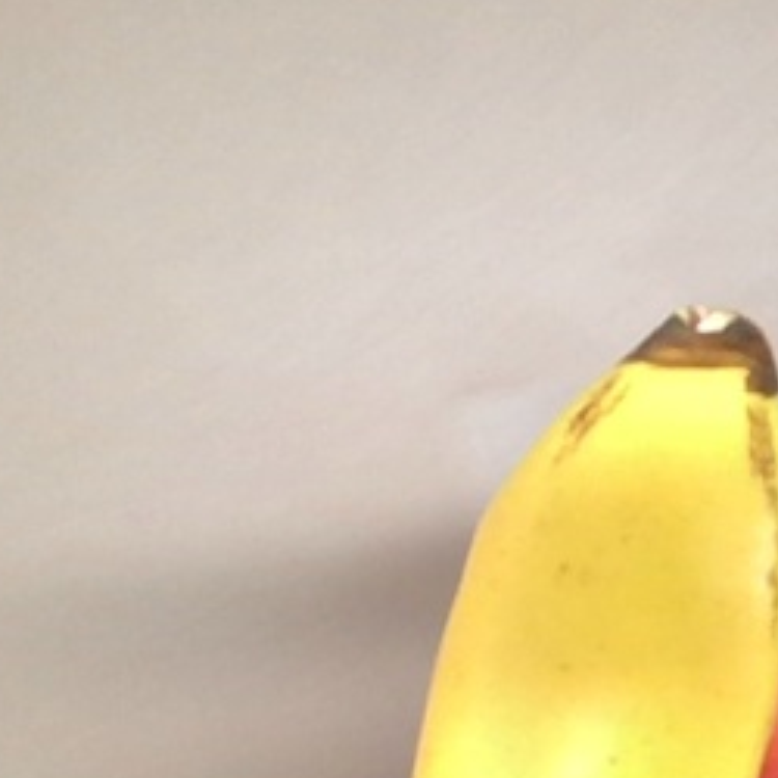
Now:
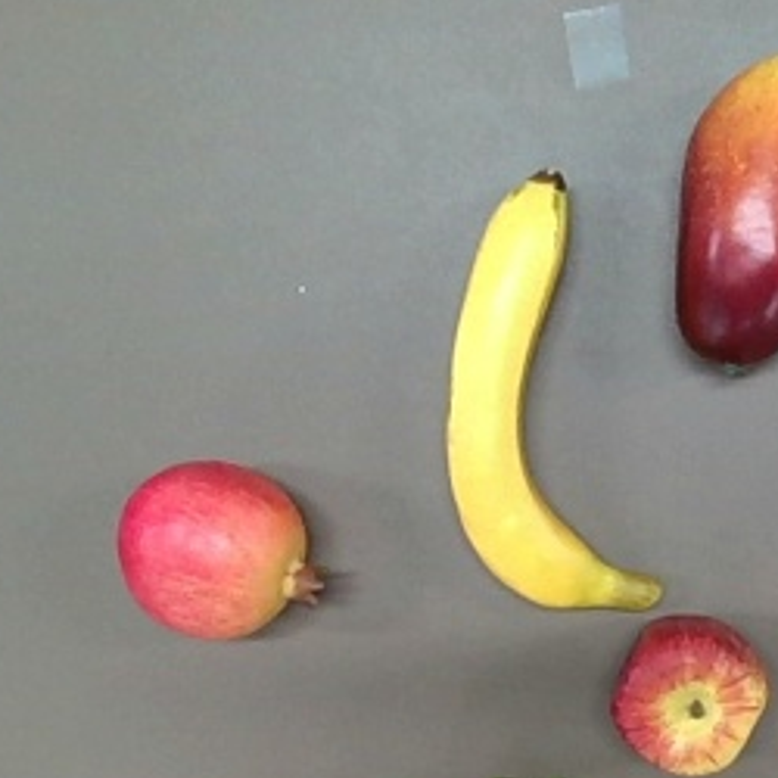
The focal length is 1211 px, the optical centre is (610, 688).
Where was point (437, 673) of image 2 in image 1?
out of view
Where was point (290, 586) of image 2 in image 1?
out of view
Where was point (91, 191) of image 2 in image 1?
out of view
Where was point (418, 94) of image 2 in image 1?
[215, 553]
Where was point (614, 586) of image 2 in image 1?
out of view
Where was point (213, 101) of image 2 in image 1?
out of view
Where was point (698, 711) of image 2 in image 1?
out of view
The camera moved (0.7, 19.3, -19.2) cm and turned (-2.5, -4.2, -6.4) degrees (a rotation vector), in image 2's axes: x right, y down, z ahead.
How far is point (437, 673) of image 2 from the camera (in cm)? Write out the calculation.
Match in image 1: out of view, so can't triangulate
Estimated depth ≈ 57.7 cm
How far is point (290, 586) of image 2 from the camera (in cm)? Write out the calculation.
Match in image 1: out of view, so can't triangulate
Estimated depth ≈ 52.1 cm
